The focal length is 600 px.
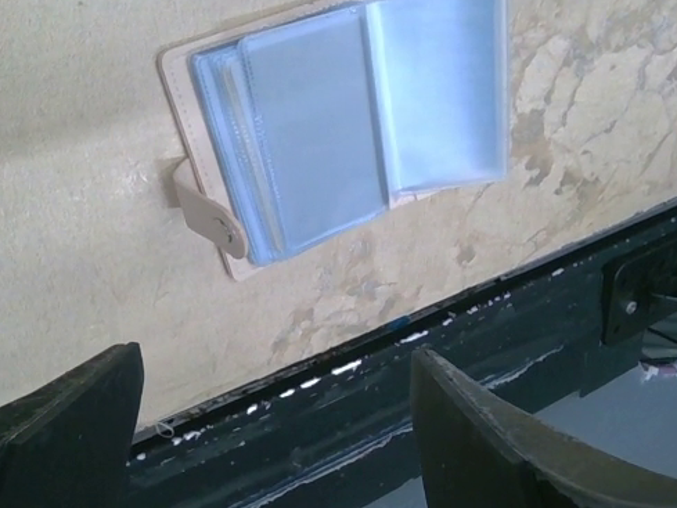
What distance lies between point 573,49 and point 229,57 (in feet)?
0.661

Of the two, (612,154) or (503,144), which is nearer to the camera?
(503,144)

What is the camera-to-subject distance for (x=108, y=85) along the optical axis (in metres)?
0.213

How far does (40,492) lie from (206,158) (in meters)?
0.170

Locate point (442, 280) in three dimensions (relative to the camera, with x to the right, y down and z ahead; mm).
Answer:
(59, 15, 345)

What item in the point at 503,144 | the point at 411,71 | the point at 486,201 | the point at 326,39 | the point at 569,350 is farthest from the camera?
the point at 569,350

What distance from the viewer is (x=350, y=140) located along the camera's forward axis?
259 mm

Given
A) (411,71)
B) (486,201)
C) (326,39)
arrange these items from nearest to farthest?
(326,39)
(411,71)
(486,201)

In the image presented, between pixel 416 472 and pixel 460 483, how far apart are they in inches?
12.18

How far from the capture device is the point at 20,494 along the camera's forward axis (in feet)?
0.263

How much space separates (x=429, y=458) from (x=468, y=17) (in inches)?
7.51

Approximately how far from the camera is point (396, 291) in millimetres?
330

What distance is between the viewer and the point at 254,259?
0.265 m

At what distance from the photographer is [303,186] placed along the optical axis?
10.09 inches

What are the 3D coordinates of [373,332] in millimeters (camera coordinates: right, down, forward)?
(19, 44, 333)

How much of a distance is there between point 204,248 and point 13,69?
101 mm

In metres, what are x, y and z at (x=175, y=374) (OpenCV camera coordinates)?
(-0.077, 0.057, 0.276)

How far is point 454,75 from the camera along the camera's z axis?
0.263 m

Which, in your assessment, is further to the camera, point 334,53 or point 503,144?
point 503,144

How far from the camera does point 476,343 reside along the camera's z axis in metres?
0.377

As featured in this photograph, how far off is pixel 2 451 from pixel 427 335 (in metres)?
0.291

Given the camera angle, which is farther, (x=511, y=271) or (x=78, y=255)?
(x=511, y=271)

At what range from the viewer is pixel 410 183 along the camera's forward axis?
0.287 metres
